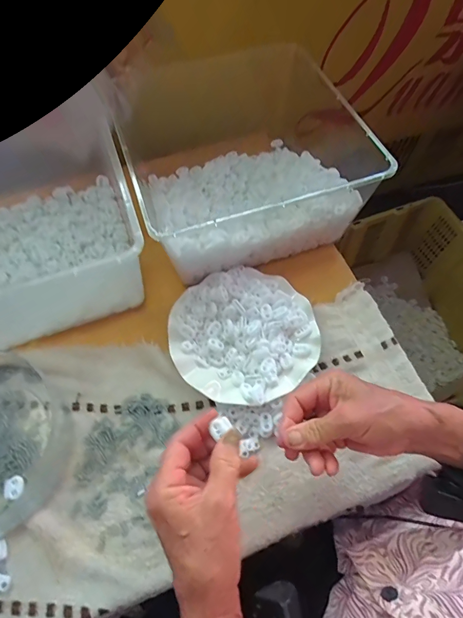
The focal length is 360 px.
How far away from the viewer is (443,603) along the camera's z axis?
27.7 cm

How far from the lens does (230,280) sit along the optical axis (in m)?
0.474

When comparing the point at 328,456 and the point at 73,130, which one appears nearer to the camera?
the point at 328,456

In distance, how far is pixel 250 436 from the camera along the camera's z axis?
0.414 metres

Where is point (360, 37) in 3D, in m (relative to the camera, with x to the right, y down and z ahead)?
(0.240, -0.502, 0.666)

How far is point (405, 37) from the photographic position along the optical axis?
27.01 inches

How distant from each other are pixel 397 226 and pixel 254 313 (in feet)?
2.128

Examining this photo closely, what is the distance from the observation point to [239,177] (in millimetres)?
581

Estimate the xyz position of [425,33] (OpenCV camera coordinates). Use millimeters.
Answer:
(373, -528, 688)

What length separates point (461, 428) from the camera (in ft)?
1.047

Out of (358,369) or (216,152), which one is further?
(216,152)

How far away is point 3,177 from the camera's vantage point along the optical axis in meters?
0.580

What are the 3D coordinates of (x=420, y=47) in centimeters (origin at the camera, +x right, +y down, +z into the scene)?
(37.3, -51.6, 70.8)

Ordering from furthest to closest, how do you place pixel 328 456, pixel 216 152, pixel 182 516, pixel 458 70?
pixel 458 70 > pixel 216 152 > pixel 328 456 > pixel 182 516

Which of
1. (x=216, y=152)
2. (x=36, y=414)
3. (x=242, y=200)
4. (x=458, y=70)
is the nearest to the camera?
(x=36, y=414)

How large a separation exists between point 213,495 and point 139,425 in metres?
0.184

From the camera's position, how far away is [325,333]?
471mm

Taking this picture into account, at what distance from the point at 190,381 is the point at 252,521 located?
16.2 cm

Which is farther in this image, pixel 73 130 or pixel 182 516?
pixel 73 130

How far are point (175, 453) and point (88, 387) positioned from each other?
0.679ft

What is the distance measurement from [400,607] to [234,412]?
0.727 ft

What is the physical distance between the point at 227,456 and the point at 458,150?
50.22 inches

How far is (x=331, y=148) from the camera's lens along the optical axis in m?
0.787
